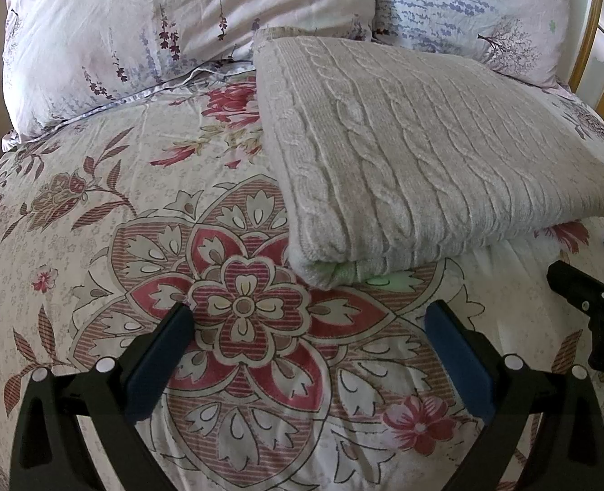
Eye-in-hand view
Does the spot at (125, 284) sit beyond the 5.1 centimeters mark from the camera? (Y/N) Y
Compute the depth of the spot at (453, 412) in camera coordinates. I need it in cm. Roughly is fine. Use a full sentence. From the viewpoint of this photo, the spot at (453, 412) is 9 centimeters away.
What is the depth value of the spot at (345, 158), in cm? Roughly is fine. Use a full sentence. In camera coordinates, the spot at (345, 158) has a depth of 11 centimeters.
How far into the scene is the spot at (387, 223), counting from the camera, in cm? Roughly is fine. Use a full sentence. The camera is separated from the spot at (387, 223) by 10 centimeters.
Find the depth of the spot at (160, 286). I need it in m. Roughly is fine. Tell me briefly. The depth of the spot at (160, 286) is 0.12 meters.
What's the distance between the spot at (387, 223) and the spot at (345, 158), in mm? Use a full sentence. A straight line from the spot at (387, 223) to the spot at (345, 158) would be 31 millimeters long.
